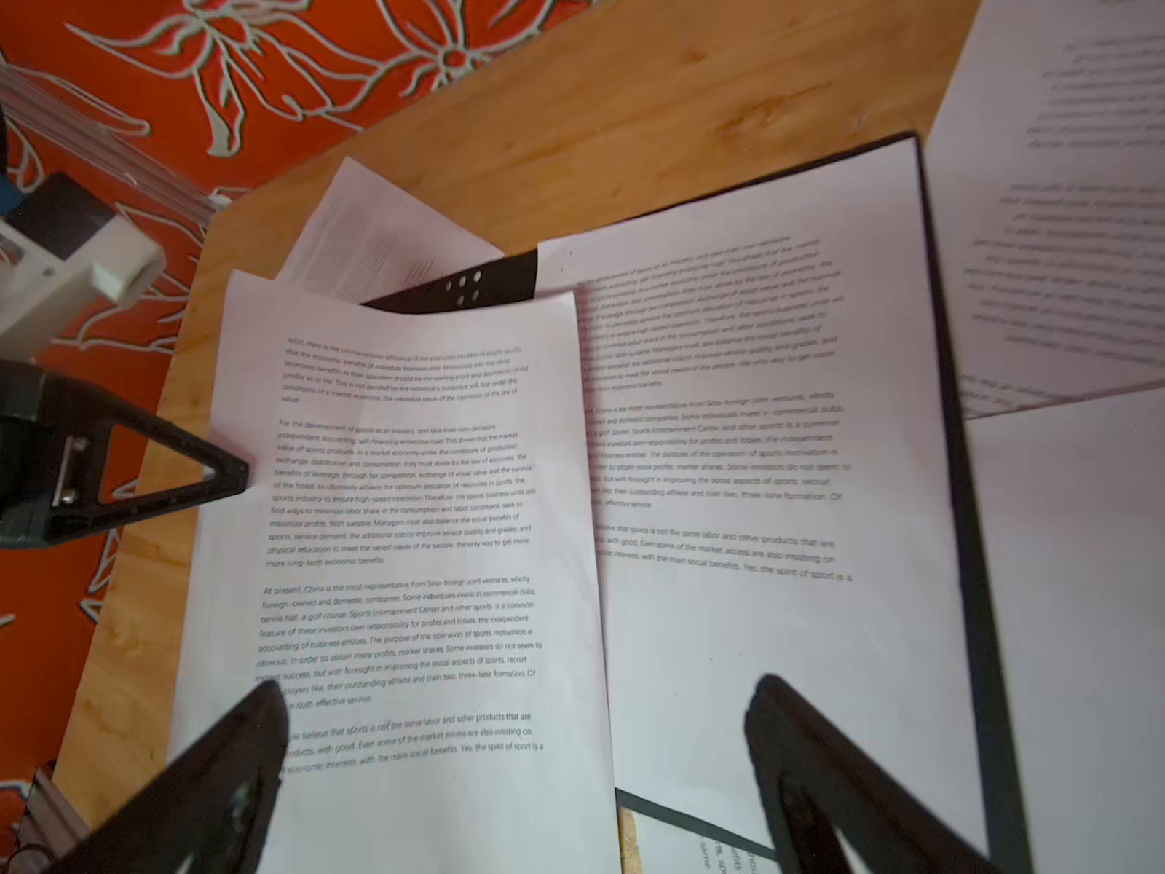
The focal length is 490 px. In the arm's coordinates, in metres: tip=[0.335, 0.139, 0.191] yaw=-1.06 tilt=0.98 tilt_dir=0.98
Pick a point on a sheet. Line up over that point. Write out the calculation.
Sheet: at (394, 572)
Going straight down, the gripper lands at: (721, 653)
Error right in the image ≈ -0.160 m
Error up in the image ≈ 0.040 m
Image right, in the arm's axes = (cos(yaw), sin(yaw)) = (cos(-1.06), sin(-1.06)) = (0.489, -0.872)
Image up, in the arm's axes = (-sin(yaw), cos(yaw)) = (0.872, 0.489)
Move = error right × image right + error up × image up = -0.160 × (0.489, -0.872) + 0.040 × (0.872, 0.489) = (-0.043, 0.159) m
Target = tip + move = (0.335, 0.139) + (-0.043, 0.159) = (0.292, 0.298) m
Length of the move = √((-0.043)² + 0.159²) = 0.165 m
Lined up already (within 0.02 m)? 0.165 ≥ 0.02, so no
